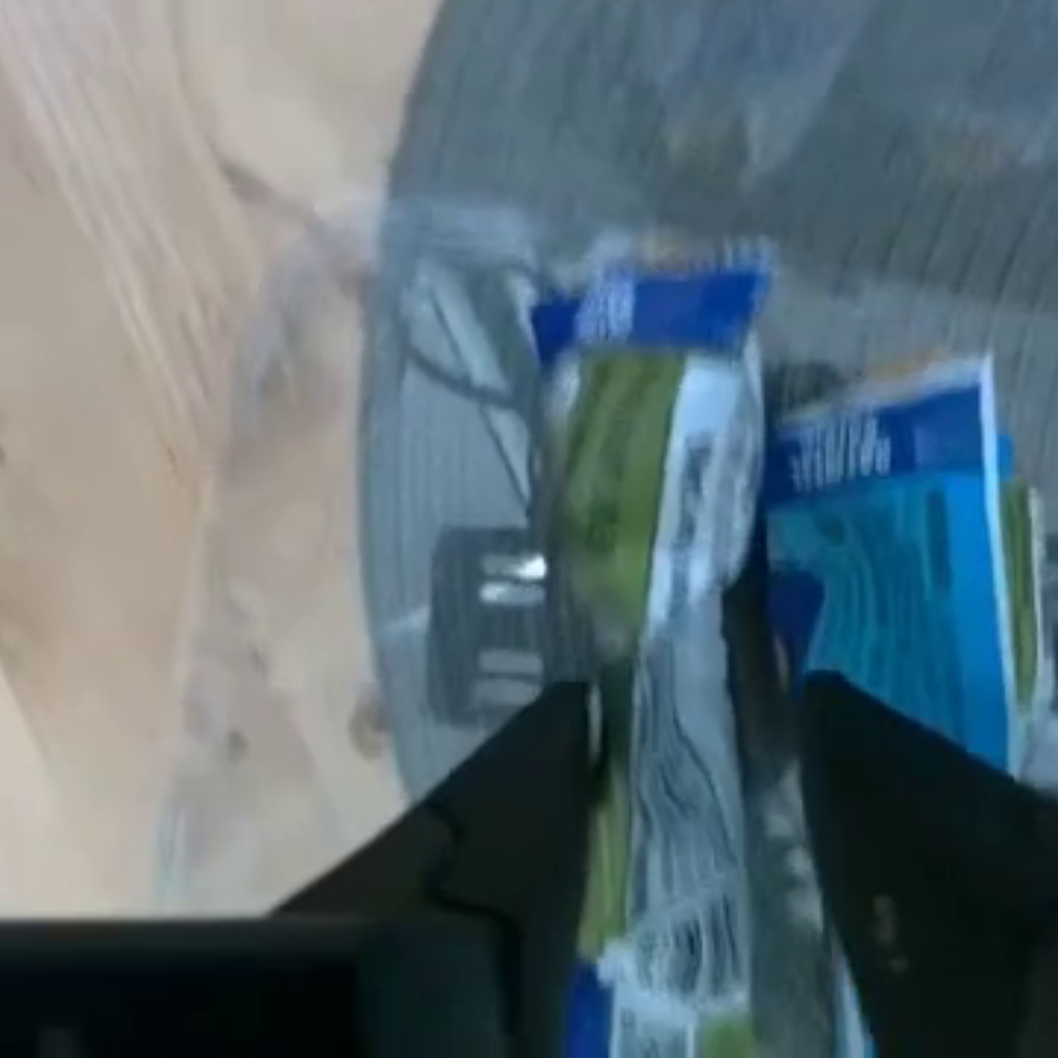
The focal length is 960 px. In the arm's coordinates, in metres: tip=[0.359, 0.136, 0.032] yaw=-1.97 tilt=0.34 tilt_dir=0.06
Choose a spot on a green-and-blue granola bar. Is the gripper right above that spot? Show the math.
Green-and-blue granola bar: pixel (650, 504)
Going straight down, the gripper lands at: (686, 706)
Gap right in the image ≈ -0.004 m
Gap up in the image ≈ 0.022 m
Image right, in the arm's axes = (cos(yaw), sin(yaw)) = (cos(-1.97), sin(-1.97)) = (-0.389, -0.921)
Image up, in the arm's axes = (-sin(yaw), cos(yaw)) = (0.921, -0.389)
Move = gap right * image right + gap up * image up = -0.004 * (-0.389, -0.921) + 0.022 * (0.921, -0.389) = (0.022, -0.005) m
Target = tip + move = (0.359, 0.136) + (0.022, -0.005) = (0.381, 0.131) m
Distance to move = sqrt(0.022^2 + (-0.005)^2) = 0.023 m
Lined up (within 0.02 m)? 0.023 >= 0.02, so no
